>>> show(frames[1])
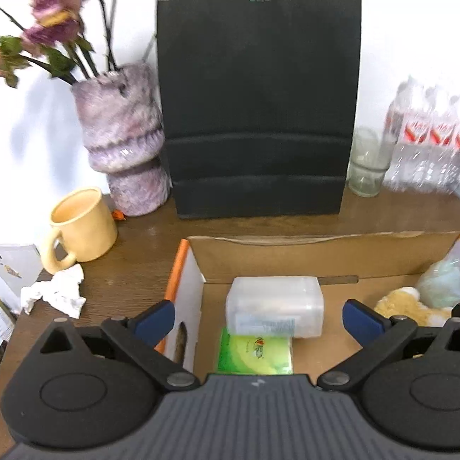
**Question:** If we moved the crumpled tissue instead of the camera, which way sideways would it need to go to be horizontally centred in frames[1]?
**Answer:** right

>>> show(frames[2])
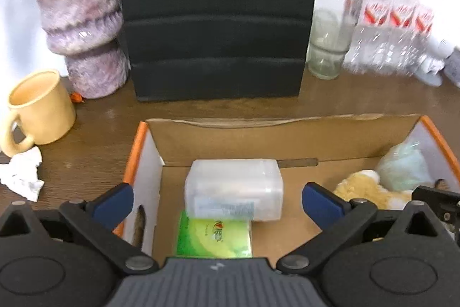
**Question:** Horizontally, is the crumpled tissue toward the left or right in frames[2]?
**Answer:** left

